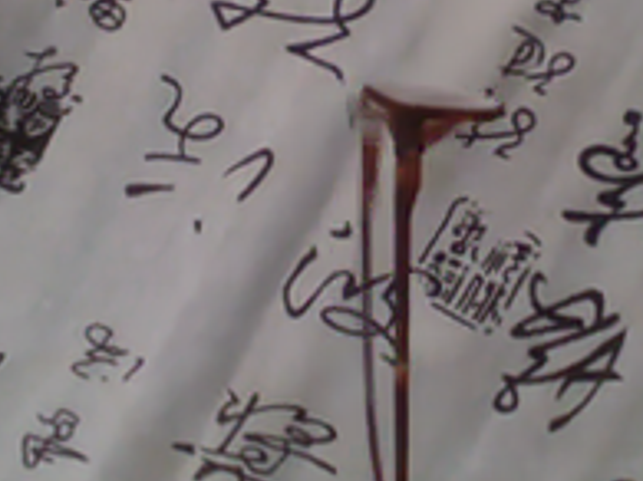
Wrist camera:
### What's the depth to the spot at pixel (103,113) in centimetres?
~40.3 cm.

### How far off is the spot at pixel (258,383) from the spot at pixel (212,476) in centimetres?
~3.0 cm.

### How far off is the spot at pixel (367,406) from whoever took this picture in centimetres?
~41.4 cm.

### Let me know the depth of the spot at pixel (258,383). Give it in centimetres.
~41.6 cm.

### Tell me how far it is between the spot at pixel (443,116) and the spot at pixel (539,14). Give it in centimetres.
~3.6 cm.

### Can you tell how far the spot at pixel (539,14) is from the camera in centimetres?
~38.0 cm.

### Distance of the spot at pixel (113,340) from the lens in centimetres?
~41.9 cm.

